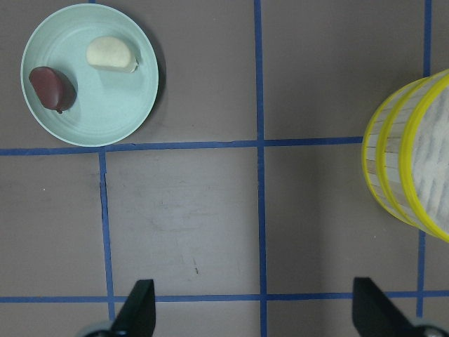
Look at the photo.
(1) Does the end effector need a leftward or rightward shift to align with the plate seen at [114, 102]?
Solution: left
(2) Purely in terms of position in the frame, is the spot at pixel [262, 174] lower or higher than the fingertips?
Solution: higher
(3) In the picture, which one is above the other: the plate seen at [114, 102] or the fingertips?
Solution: the plate seen at [114, 102]
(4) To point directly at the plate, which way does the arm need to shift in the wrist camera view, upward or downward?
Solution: up
